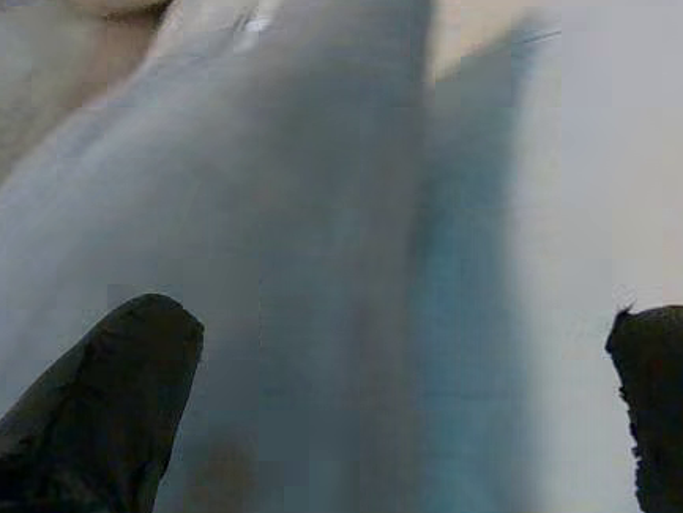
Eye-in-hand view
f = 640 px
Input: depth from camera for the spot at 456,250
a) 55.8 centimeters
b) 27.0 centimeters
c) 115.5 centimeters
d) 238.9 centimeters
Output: b)
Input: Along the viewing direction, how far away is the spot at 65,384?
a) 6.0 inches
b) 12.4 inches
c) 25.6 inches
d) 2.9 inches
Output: d)
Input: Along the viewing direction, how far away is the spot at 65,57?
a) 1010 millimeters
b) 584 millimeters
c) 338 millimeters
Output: a)
